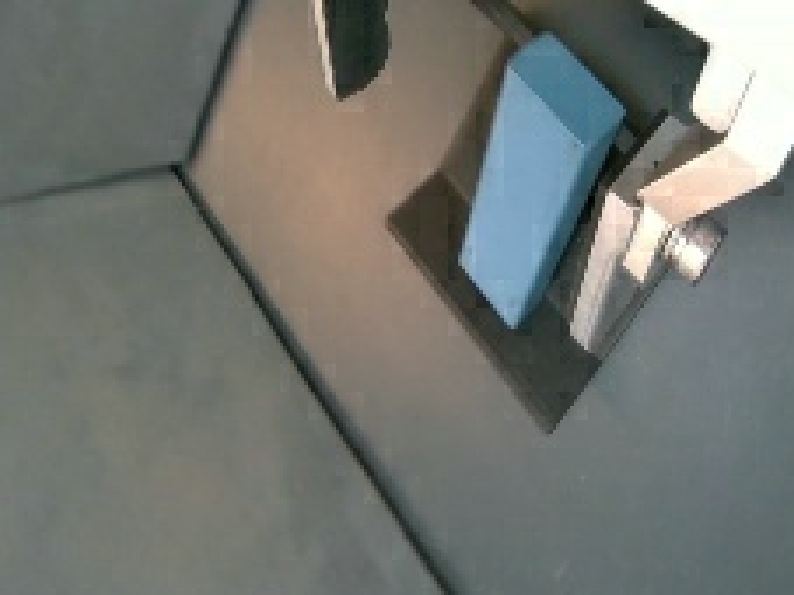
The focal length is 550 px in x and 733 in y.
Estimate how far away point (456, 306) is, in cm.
27.9
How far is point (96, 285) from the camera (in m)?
0.391
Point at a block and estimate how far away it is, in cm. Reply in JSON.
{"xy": [554, 127], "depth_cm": 19.8}
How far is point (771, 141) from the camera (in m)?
0.082
